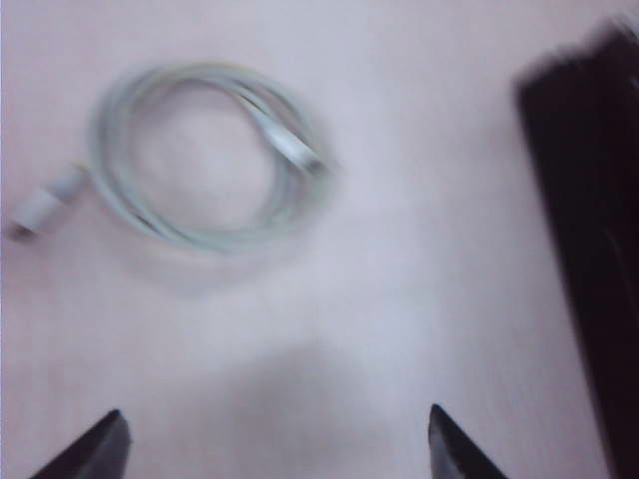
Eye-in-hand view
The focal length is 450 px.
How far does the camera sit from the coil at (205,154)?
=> 177 millimeters
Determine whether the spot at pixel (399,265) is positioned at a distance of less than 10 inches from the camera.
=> Yes
